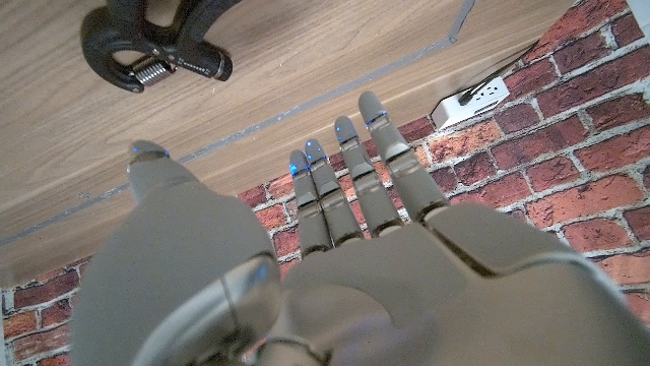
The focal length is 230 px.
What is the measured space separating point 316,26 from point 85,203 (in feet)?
1.54

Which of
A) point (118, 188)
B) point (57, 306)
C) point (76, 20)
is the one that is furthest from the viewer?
point (57, 306)

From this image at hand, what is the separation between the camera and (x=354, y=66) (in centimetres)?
30.4

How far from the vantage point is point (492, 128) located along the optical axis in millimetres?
550

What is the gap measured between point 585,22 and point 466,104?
34.4 centimetres

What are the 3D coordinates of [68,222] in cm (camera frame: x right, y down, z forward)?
(-48.2, 5.8, 43.3)

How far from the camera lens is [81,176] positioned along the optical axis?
0.32m

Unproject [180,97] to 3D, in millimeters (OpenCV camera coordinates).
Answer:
(-154, -93, 250)

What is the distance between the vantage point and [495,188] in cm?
52.9

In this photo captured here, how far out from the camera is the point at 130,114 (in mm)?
247

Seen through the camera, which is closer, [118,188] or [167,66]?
[167,66]

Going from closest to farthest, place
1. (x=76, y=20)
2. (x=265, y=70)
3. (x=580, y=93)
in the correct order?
(x=76, y=20)
(x=265, y=70)
(x=580, y=93)

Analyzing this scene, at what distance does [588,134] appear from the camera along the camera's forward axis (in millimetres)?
504

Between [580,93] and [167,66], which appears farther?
[580,93]

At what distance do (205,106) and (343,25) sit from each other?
0.592 feet

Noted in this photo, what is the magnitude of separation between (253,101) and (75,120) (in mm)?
180

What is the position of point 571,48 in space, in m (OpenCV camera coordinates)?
(0.579, -0.298, 0.522)

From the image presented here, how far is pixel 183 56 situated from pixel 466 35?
36.4cm

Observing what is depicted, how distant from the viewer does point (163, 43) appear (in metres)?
0.17

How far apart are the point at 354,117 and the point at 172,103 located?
30.5cm

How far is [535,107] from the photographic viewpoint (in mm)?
535

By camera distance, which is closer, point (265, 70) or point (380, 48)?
point (265, 70)

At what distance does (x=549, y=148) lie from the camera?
0.52 meters
